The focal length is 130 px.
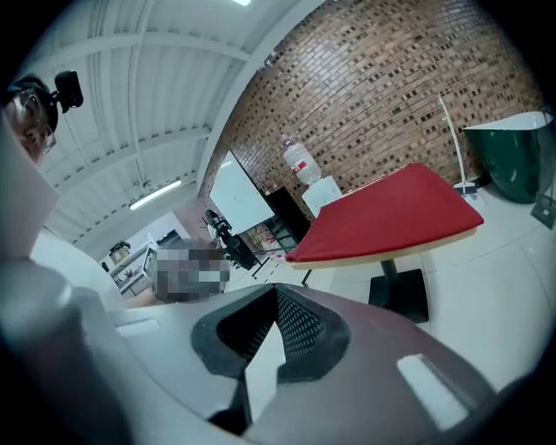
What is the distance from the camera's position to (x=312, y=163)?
1.23 metres

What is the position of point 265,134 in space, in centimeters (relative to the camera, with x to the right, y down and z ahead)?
(-14.6, -115.1, 157.3)

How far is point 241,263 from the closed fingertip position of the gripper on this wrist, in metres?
2.92

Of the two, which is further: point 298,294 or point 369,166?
point 369,166

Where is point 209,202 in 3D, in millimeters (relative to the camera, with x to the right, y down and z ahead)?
(-1902, -502, 3519)

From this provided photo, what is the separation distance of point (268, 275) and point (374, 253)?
209.9 cm

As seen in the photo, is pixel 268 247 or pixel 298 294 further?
pixel 268 247

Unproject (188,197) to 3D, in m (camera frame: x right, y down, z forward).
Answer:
(-2.581, -0.673, 3.453)

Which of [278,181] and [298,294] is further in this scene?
[278,181]

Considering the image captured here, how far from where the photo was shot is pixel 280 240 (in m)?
1.89

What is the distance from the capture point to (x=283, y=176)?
5.870 feet

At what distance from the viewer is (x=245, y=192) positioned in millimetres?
1480

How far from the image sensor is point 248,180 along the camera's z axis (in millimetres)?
1345

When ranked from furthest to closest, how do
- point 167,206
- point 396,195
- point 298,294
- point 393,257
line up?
1. point 167,206
2. point 396,195
3. point 393,257
4. point 298,294

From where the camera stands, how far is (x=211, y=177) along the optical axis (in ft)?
9.21

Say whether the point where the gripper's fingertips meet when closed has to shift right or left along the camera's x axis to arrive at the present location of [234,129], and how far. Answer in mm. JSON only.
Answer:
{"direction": "left", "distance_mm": 657}

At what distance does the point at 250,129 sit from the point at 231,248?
2206 mm

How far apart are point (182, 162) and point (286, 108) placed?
2612 millimetres

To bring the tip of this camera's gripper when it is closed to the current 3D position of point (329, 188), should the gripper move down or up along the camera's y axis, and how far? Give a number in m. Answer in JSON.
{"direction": "up", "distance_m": 0.369}

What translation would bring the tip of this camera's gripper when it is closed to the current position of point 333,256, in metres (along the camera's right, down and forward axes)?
(0.182, 0.059, 0.274)

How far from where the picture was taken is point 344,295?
0.97 meters

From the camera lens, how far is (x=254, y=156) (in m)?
1.87

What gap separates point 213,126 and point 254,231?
207.1 centimetres

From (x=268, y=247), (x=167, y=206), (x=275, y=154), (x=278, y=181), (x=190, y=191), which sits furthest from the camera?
(x=190, y=191)

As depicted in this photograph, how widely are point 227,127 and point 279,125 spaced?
3.271 feet

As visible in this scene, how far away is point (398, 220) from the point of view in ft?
0.99

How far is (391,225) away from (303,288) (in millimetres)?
371
